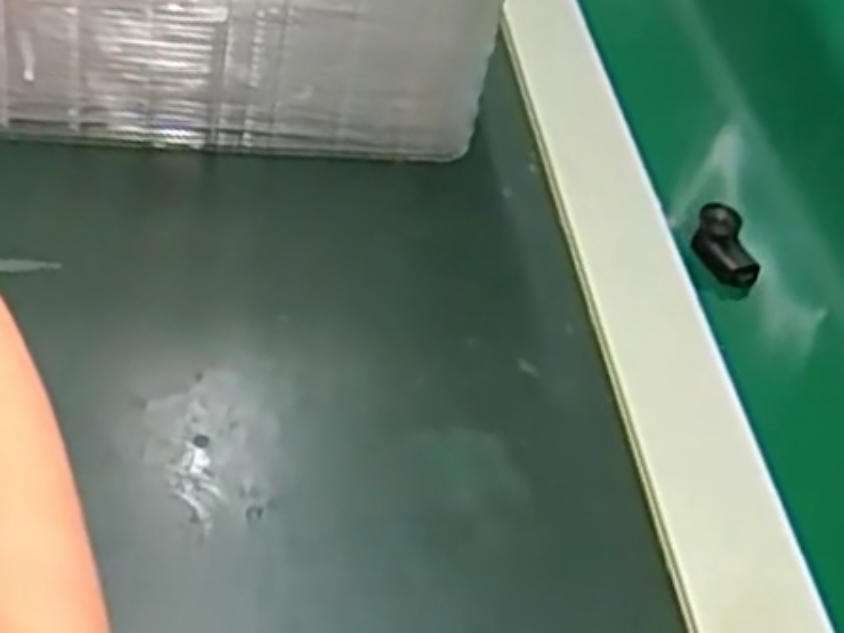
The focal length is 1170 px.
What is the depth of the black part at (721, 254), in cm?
44.7
